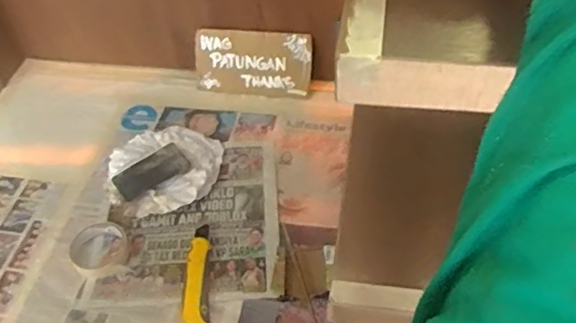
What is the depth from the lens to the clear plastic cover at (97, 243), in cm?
88.1
